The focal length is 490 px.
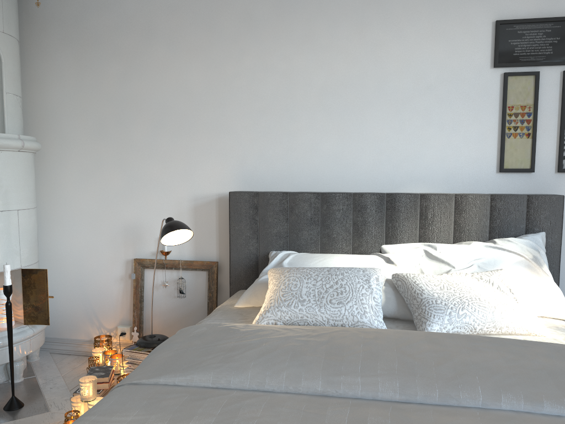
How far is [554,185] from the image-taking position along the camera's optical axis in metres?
2.50

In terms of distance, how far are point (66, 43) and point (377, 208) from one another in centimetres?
210

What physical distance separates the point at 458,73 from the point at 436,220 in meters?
0.78

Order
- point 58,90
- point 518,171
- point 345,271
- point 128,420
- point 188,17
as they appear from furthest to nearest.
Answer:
point 58,90 → point 188,17 → point 518,171 → point 345,271 → point 128,420

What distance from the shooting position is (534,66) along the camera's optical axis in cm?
246

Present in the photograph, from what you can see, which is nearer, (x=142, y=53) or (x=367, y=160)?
(x=367, y=160)

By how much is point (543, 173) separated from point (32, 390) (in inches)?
114

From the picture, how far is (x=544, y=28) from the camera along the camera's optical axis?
2431 millimetres

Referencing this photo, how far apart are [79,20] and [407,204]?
7.22 ft

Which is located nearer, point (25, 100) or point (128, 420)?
point (128, 420)

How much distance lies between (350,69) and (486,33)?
703 mm

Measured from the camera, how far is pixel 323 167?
2.72 metres

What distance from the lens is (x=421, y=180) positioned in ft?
8.60

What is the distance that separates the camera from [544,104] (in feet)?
8.11

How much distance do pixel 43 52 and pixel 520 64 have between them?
2715 mm

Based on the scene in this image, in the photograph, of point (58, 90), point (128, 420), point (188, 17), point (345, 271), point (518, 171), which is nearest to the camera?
point (128, 420)

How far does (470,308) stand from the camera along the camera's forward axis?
1.84 m

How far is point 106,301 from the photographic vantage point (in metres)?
3.06

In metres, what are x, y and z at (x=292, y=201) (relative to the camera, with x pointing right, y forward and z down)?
(0.05, 2.60, -0.11)

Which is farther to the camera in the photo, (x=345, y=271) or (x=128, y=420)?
(x=345, y=271)

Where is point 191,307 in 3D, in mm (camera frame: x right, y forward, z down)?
(-548, 2951, 523)

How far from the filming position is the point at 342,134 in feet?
8.80

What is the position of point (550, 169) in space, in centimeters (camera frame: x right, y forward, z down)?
(137, 249, -26)
